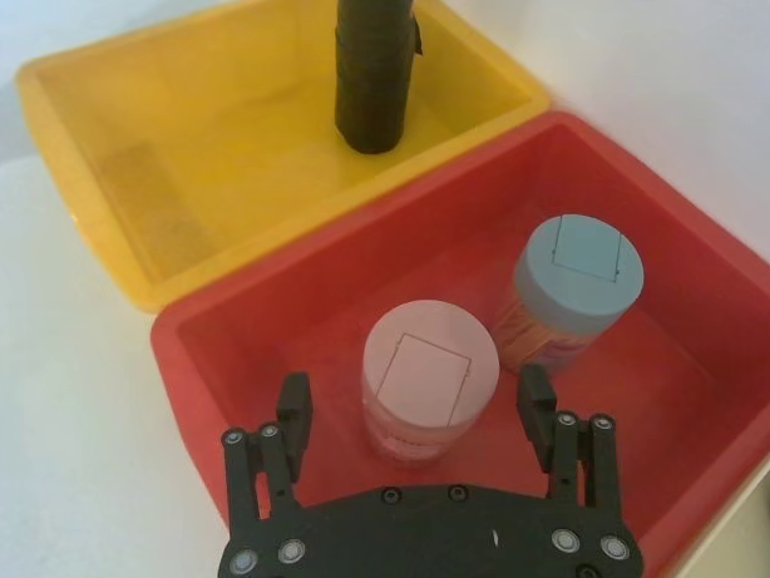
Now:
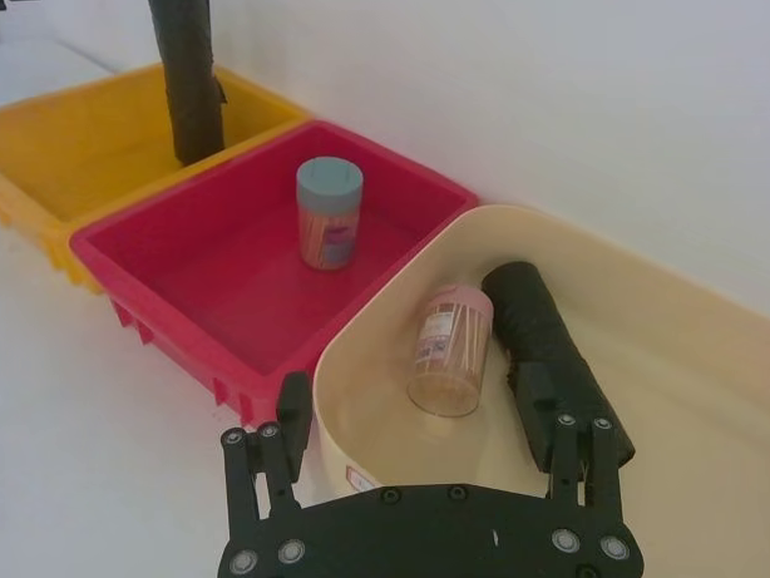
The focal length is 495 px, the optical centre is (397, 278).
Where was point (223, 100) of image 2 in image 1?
[418, 50]
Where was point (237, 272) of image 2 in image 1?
hidden
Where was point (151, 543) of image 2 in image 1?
out of view
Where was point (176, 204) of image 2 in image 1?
[320, 261]
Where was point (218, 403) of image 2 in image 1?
out of view
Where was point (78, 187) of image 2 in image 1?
[205, 153]
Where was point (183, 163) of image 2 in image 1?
[344, 136]
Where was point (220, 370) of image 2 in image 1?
out of view
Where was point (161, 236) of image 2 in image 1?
[291, 301]
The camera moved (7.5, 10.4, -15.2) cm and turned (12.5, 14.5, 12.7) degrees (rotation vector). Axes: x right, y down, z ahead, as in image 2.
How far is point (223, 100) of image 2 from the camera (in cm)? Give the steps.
In image 1: (418, 50)
Lens distortion: small
Without the rotation = (418, 50) rotated by (-12.5, -14.5, -12.7) degrees = (257, 180)
Shift in y = 180 - 100 = 80 px
Pixels from centre = 180 - 278 = -98 px
Depth = (focal length * move down - pixels from centre * move ahead) / shift = (495 * 10.4 - (-98) * (-15.2)) / 80 = (5148 - 1489.6) / 80 = 3658.4 / 80 = 45.7 cm
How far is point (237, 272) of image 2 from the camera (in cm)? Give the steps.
In image 1: hidden, so can't triangulate
Depth by eye: about 38.8 cm
